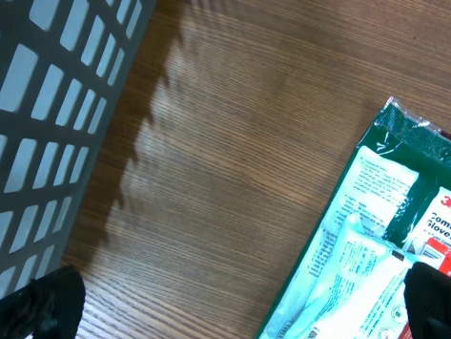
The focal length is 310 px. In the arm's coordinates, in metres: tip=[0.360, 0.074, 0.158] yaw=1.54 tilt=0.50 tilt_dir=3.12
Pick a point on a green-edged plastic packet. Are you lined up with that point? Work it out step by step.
Green-edged plastic packet: pixel (425, 194)
Going straight down, the gripper lands at: (244, 220)
Gap right in the picture: about 0.149 m
Gap up in the picture: about 0.024 m
Picture right, in the arm's axes = (cos(yaw), sin(yaw)) = (cos(1.54), sin(1.54)) = (0.031, 1.000)
Picture up, in the arm's axes = (-sin(yaw), cos(yaw)) = (-1.000, 0.031)
Move = gap right * picture right + gap up * picture up = 0.149 * (0.031, 1.000) + 0.024 * (-1.000, 0.031) = (-0.019, 0.150) m
Goal = tip + move = (0.360, 0.074) + (-0.019, 0.150) = (0.341, 0.224) m
Distance to move = sqrt((-0.019)^2 + 0.150^2) = 0.151 m
Lined up (within 0.02 m)? 0.151 >= 0.02, so no
